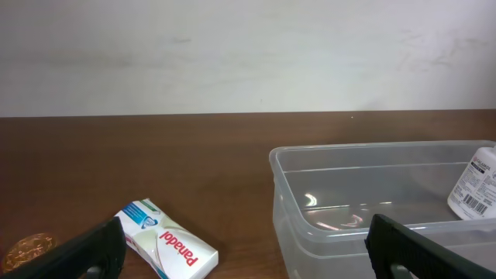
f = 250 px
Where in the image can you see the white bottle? (473, 186)
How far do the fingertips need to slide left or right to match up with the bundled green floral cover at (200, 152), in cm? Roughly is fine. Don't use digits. no bundled green floral cover visible
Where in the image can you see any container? (372, 193)
